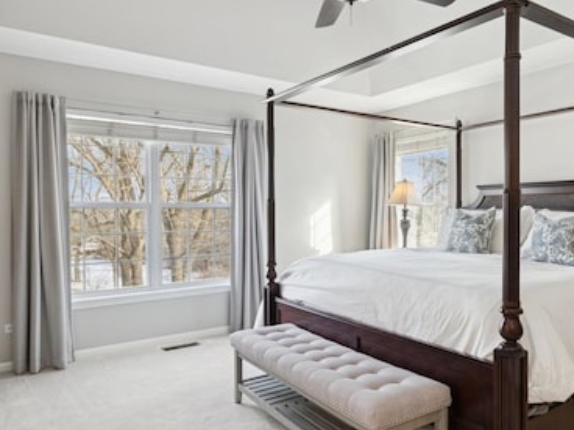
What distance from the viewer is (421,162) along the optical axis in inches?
217

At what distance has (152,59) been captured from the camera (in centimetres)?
400

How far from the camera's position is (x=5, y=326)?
13.1 ft

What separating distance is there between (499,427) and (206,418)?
1716 mm

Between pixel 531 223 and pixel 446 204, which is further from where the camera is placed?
pixel 446 204

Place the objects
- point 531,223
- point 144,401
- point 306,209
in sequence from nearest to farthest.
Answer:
point 144,401
point 531,223
point 306,209

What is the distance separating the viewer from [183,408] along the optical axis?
10.3 feet

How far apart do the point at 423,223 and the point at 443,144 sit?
95 centimetres

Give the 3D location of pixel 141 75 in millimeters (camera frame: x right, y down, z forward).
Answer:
(-1301, -1258, 4450)

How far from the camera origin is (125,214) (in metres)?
4.61

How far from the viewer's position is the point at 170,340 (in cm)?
468

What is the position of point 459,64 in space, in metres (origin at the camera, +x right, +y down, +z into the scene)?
(1.54, -1.34, 4.24)

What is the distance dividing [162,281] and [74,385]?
4.35 ft

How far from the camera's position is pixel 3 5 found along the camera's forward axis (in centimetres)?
326

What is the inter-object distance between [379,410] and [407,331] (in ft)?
2.07

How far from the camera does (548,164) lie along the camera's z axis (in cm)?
419

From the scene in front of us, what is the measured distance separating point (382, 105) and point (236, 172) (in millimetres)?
1997

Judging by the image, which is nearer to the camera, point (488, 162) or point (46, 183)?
point (46, 183)

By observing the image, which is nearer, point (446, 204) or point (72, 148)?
point (72, 148)

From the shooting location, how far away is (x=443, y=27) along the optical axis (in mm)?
2139

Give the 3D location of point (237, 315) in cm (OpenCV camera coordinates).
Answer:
(-48, 100, 493)

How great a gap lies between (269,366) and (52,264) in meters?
2.22

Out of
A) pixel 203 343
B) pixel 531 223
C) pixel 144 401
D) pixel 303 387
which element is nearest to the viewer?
pixel 303 387
